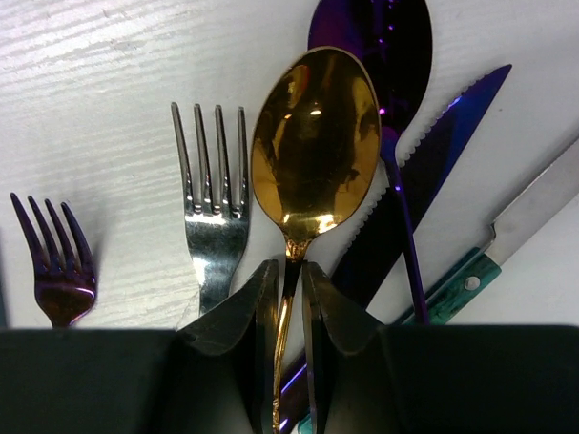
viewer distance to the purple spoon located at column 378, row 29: 5 in
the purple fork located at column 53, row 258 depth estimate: 6 in
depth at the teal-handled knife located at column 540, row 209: 6 in
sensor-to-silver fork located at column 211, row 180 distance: 5 in
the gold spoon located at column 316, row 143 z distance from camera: 5 in
